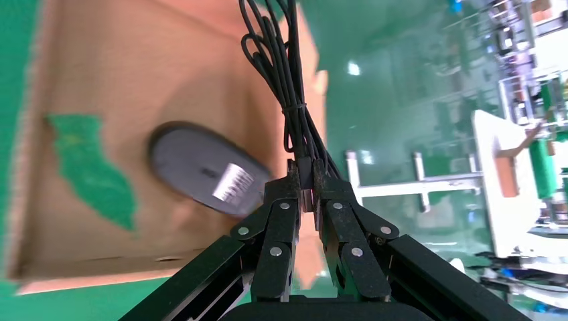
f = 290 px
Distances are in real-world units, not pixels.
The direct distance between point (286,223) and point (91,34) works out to 0.21 metres.
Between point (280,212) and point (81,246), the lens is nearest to point (280,212).
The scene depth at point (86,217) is 0.19 metres.
